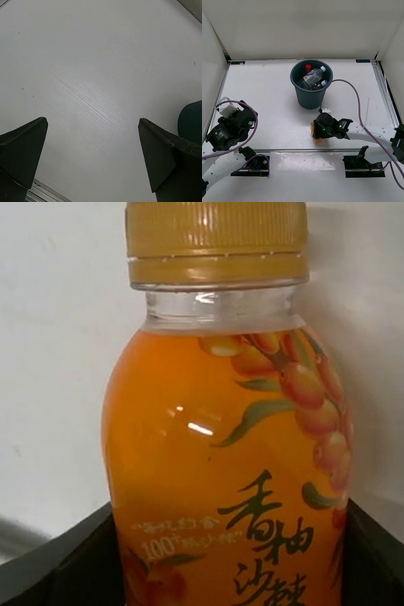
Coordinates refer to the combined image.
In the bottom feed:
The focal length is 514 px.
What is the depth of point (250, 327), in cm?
10.2
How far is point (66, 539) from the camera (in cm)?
10.5
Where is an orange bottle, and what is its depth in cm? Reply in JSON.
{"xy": [224, 470], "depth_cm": 9.9}
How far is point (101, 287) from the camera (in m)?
0.159
